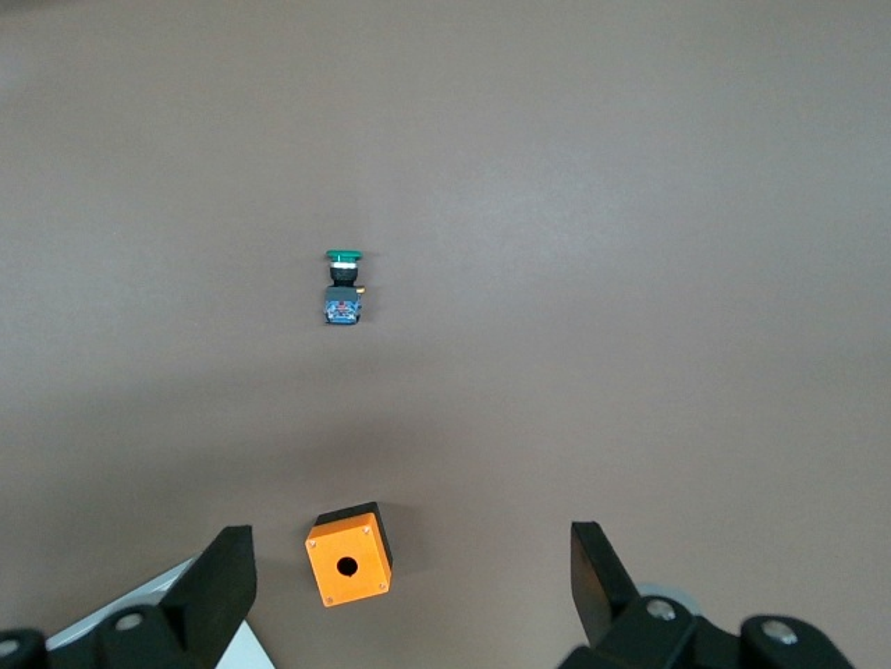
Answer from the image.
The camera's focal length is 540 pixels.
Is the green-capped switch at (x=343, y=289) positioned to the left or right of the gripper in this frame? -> left
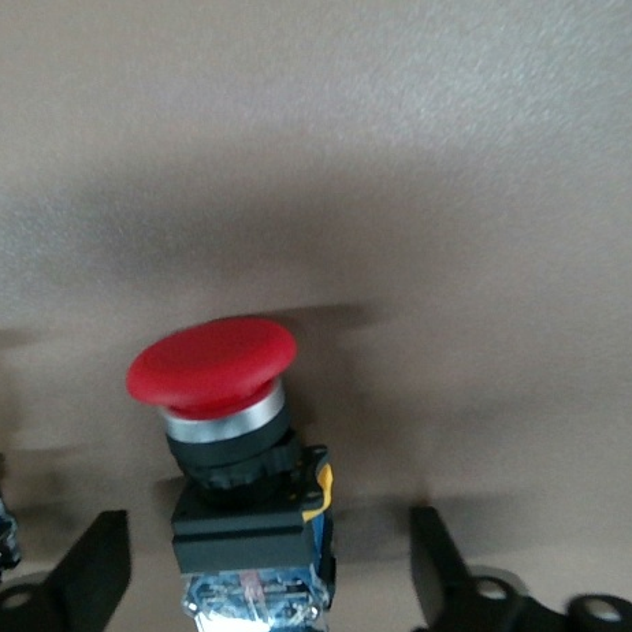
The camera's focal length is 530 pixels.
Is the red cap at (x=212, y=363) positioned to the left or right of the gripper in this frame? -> left
